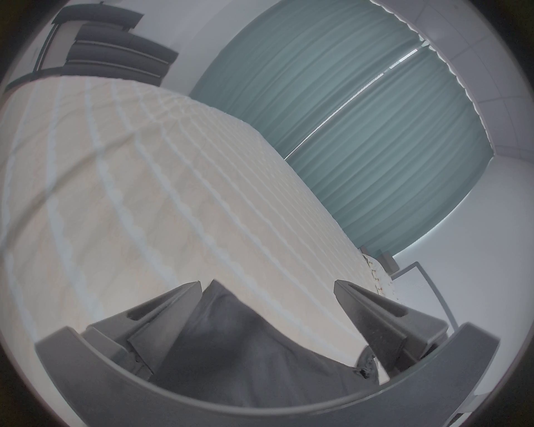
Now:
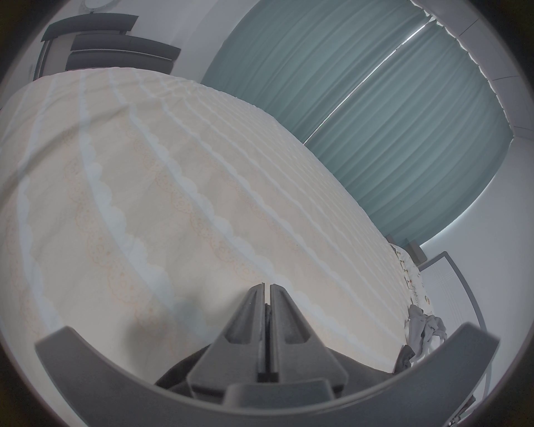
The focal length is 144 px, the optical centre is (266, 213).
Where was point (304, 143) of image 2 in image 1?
[285, 157]
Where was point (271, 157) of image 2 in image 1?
[250, 179]
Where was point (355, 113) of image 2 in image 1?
[335, 132]
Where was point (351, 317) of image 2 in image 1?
[307, 313]
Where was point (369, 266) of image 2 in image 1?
[332, 274]
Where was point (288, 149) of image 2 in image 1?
[268, 168]
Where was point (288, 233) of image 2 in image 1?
[257, 245]
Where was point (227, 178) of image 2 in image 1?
[213, 202]
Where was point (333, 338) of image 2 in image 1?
[289, 325]
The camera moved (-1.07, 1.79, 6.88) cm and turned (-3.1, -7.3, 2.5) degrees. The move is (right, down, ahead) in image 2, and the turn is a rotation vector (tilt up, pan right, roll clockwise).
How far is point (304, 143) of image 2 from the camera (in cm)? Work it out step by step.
Match in image 1: (285, 157)
Lens distortion: too large to triangulate
Depth by eye ≈ 131.2 cm
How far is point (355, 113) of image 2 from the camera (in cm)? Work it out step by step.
Match in image 1: (335, 132)
Lens distortion: too large to triangulate
Depth by eye ≈ 100.5 cm
